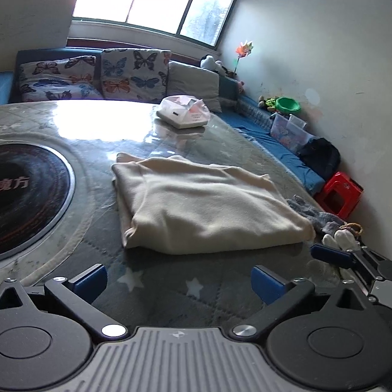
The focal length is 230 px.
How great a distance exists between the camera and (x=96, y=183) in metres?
0.27

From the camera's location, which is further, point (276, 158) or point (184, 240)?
point (276, 158)

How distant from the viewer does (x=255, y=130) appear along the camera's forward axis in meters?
2.04

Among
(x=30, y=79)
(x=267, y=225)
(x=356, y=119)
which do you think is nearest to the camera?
(x=267, y=225)

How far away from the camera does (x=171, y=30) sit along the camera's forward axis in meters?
2.35

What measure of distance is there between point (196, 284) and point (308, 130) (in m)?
2.27

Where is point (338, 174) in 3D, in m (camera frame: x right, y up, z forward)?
(1.186, 0.202, 1.586)

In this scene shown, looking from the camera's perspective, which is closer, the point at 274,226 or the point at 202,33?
the point at 274,226

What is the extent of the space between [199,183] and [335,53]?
235.4 centimetres

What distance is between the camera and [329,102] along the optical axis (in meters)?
1.77

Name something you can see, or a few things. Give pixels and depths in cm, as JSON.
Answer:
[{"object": "tissue pack", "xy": [183, 111], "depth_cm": 49.9}, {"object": "cream garment", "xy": [202, 205], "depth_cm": 27.4}]

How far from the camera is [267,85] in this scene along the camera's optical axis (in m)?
2.31

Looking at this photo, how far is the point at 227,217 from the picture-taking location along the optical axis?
270 mm

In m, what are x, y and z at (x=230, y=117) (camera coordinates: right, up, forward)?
(0.356, 0.807, 2.187)

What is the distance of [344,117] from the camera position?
5.525 ft

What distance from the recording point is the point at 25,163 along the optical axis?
0.835ft

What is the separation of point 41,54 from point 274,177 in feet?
6.04

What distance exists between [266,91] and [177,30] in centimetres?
141.5
